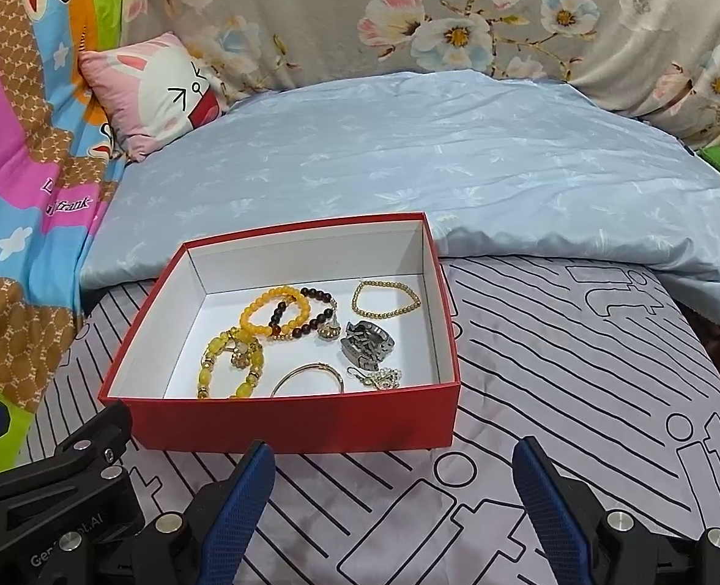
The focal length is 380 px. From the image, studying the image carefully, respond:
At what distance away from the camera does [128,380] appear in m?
0.236

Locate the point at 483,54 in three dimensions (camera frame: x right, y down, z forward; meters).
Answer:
(0.323, -0.691, 0.880)

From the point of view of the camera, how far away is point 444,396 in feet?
0.601

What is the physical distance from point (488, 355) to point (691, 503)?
0.193 m

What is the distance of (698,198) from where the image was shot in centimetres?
43.9

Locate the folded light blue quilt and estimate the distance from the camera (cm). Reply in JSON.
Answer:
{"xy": [454, 183], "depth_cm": 43.0}

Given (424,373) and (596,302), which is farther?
(596,302)

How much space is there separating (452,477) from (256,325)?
0.661ft

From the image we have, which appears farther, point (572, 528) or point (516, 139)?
point (516, 139)

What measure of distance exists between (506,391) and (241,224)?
32.4 cm

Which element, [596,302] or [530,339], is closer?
[530,339]

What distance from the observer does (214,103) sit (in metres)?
0.946

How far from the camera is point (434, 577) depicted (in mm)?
157

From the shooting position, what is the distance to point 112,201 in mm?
574

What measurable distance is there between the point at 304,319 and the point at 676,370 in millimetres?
323

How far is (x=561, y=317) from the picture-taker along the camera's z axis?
0.958 feet

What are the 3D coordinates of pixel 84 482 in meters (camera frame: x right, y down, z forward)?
(-0.079, 0.048, 0.075)

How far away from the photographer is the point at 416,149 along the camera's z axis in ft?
1.768
